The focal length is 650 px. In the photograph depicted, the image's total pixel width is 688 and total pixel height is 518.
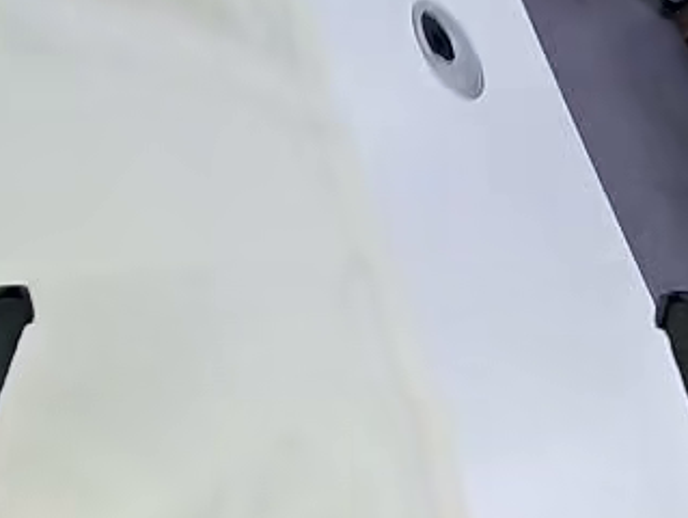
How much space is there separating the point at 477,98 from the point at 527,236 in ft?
0.267

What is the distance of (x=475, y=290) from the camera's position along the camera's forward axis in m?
0.284

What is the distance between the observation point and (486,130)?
1.138 ft

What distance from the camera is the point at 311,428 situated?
19.3 centimetres

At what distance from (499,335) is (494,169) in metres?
0.099

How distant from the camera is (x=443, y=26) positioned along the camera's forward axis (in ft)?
1.178

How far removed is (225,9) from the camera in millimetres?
238

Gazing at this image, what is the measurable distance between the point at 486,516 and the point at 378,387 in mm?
62

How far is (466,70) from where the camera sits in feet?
1.172

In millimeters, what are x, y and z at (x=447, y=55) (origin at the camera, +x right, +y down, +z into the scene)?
(55, -109, 350)

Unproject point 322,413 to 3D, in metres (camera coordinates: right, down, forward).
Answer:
(-0.007, 0.047, 0.199)

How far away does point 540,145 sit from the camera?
1.277 ft

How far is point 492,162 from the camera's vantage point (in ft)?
1.112

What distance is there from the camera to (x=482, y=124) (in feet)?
1.136

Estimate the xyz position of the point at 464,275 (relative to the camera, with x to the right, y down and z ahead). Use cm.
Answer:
(5.2, 0.7, 28.3)
